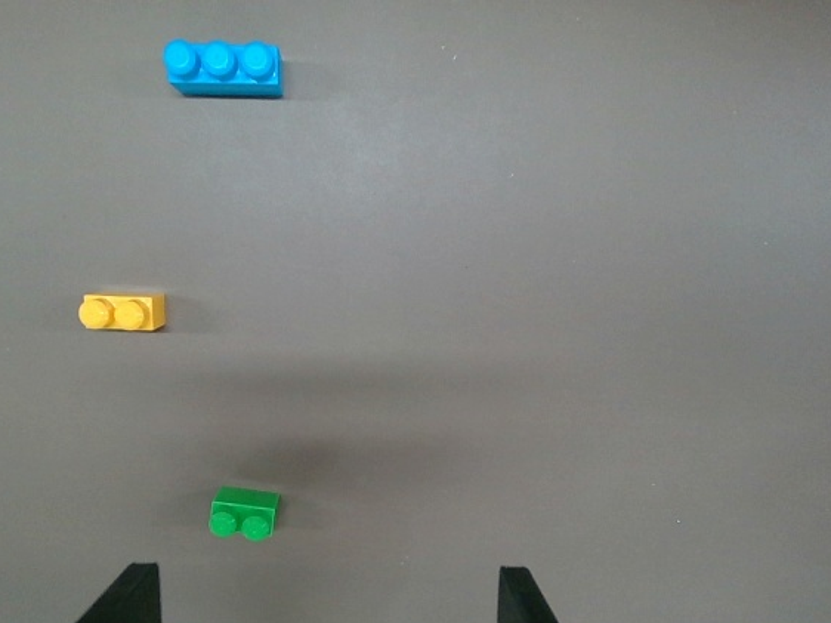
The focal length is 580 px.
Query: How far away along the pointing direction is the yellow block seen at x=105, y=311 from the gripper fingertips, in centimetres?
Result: 35.4
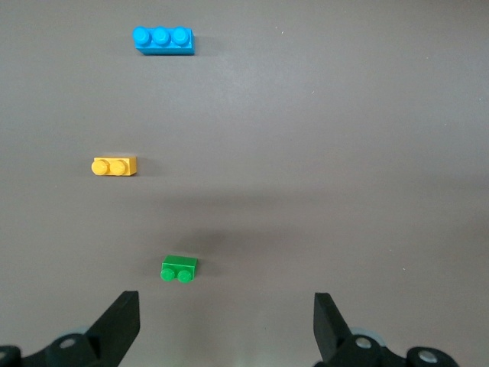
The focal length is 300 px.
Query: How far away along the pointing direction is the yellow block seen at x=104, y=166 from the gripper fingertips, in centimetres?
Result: 35.5
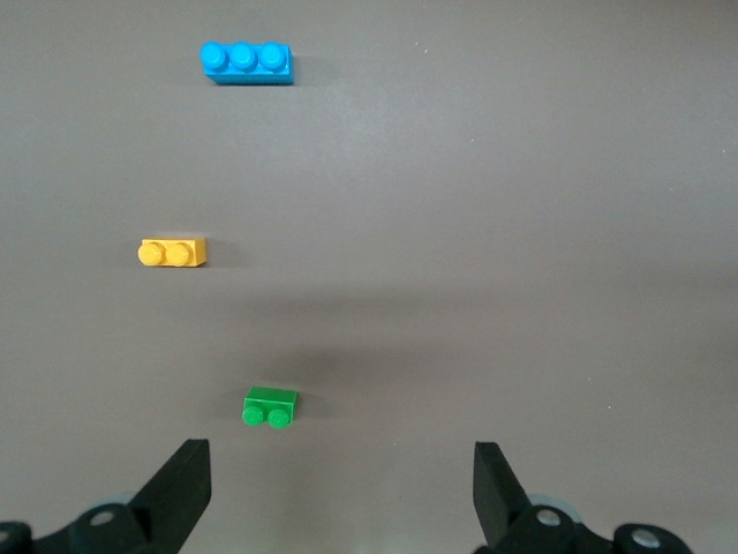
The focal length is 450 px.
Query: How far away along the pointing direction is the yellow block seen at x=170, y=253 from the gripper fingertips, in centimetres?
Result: 35.7
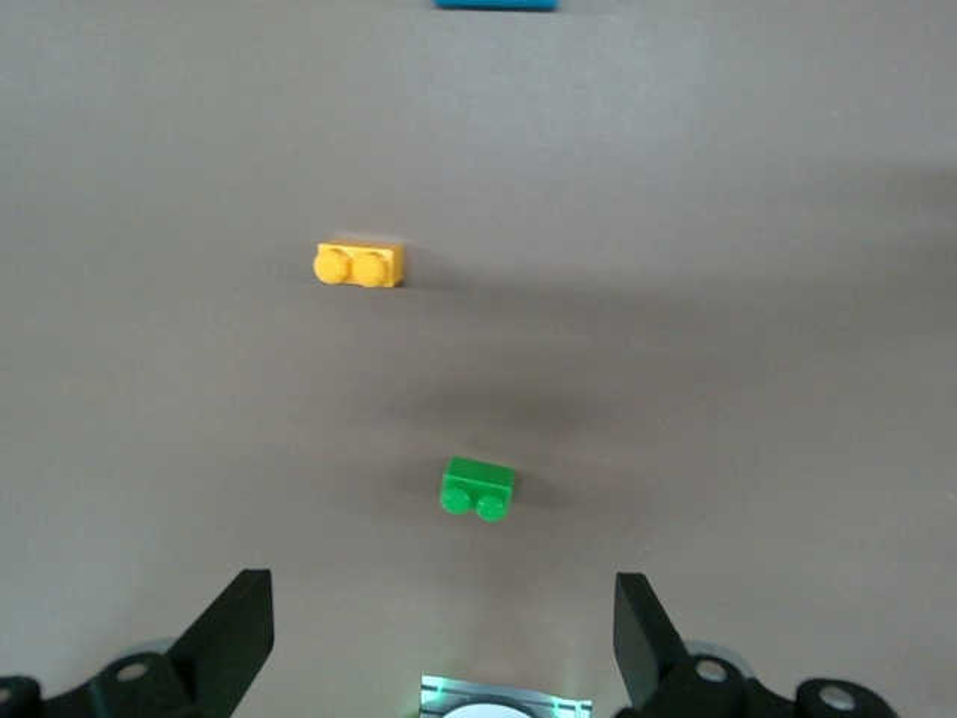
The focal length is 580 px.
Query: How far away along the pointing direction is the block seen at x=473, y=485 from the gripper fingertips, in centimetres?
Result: 35.5
